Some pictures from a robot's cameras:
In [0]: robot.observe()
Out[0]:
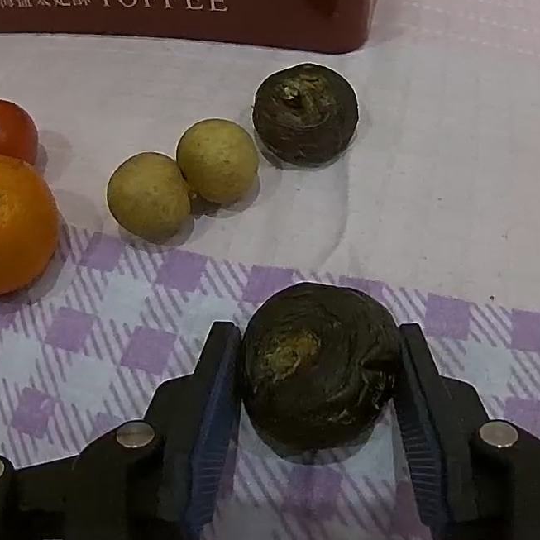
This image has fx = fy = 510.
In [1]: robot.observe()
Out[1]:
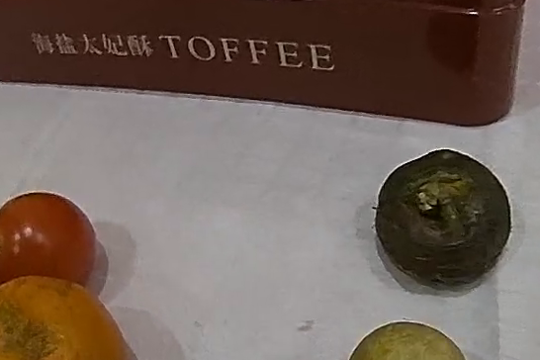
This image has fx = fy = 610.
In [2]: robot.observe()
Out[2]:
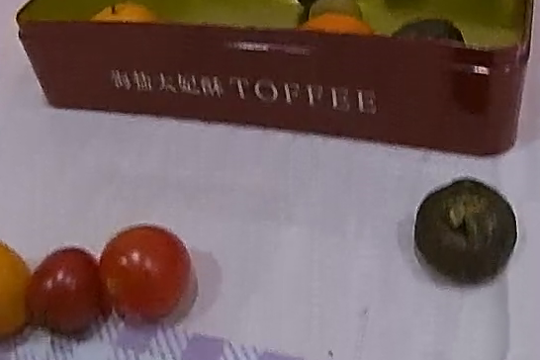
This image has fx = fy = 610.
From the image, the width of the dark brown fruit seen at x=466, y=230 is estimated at 3cm.
